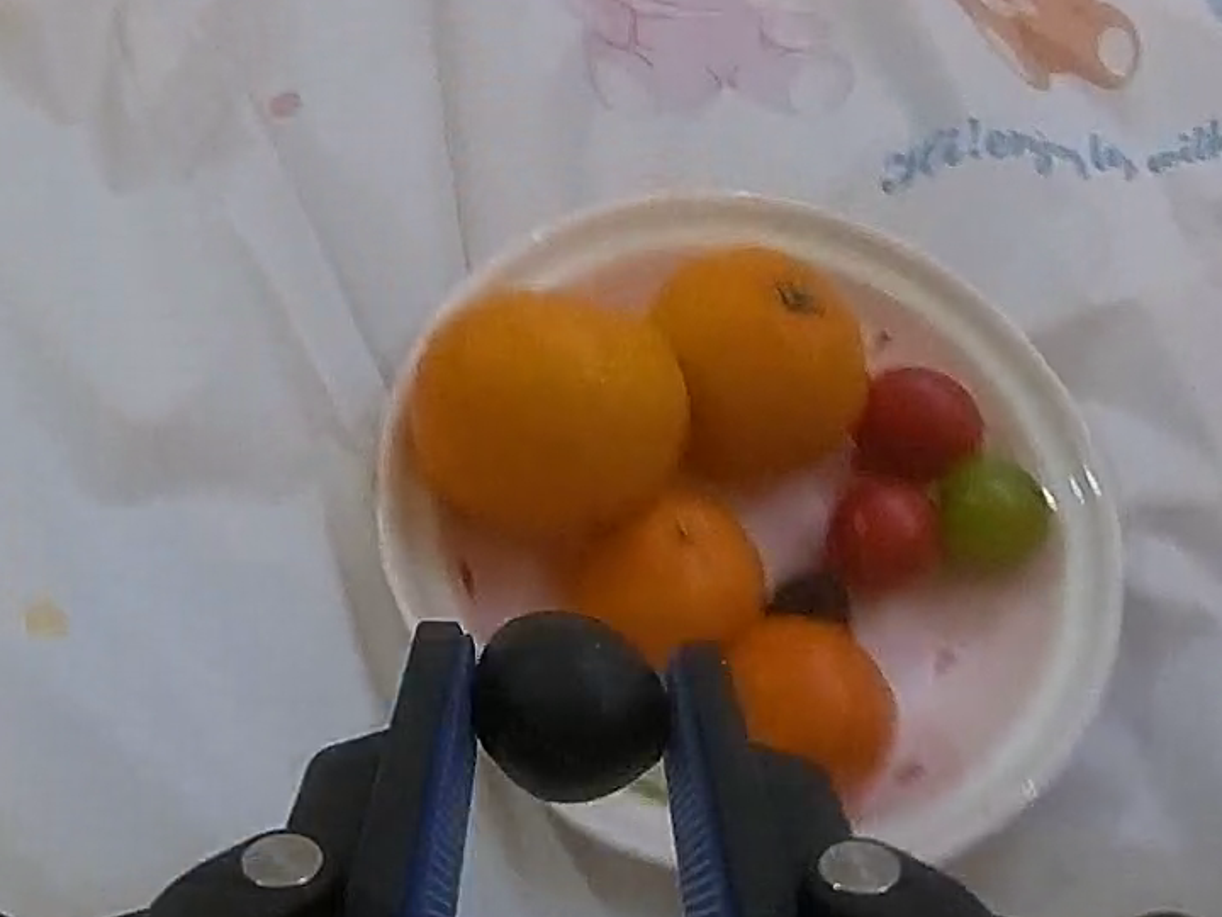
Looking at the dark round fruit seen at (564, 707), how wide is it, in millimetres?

23

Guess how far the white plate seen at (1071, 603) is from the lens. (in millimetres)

254

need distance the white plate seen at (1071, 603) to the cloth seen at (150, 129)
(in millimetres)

300

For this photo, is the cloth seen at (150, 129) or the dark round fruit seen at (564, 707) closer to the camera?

dark round fruit

